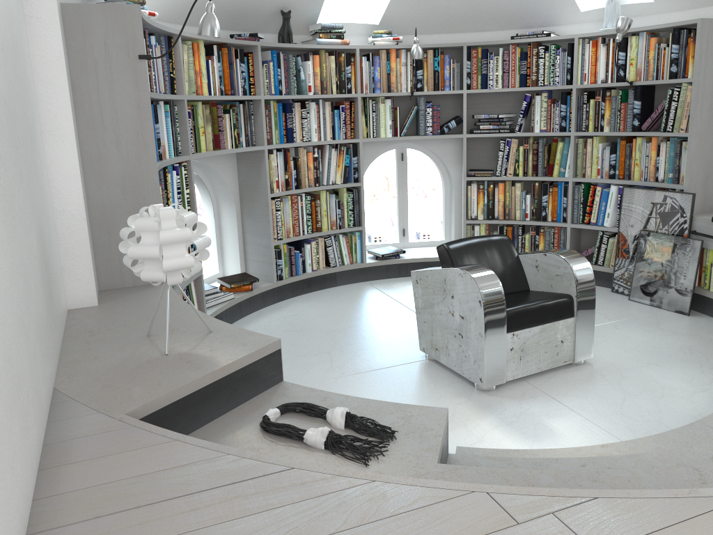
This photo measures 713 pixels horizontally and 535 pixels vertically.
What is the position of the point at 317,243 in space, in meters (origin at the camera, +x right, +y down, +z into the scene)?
(-0.34, -0.05, 5.36)

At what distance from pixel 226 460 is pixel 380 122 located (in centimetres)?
425

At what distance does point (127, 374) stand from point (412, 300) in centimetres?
319

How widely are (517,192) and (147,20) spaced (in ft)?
11.2

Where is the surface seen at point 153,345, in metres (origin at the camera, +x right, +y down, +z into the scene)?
(-0.77, 0.36, 2.33)

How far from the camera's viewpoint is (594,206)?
5.14 m

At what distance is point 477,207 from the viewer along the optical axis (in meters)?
5.78

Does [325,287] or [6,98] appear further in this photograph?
[325,287]

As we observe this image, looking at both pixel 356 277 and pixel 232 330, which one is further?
pixel 356 277

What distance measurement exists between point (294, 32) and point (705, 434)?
4.21 metres

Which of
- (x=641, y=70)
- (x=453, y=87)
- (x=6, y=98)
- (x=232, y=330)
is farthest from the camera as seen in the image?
(x=453, y=87)

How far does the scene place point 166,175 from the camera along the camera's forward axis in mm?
3624

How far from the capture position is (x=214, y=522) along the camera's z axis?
51.4 inches

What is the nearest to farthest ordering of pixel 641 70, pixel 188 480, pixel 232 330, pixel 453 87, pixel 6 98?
pixel 188 480 → pixel 6 98 → pixel 232 330 → pixel 641 70 → pixel 453 87

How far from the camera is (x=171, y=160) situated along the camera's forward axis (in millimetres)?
3683

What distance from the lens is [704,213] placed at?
4538 mm

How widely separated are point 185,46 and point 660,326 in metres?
3.70

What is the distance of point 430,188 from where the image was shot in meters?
32.8

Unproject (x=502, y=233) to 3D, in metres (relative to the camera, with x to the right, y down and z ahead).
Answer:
(1.32, -0.14, 5.61)

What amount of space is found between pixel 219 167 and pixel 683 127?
137 inches

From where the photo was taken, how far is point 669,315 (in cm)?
446

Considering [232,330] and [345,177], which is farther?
[345,177]

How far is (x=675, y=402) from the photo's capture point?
10.4 ft
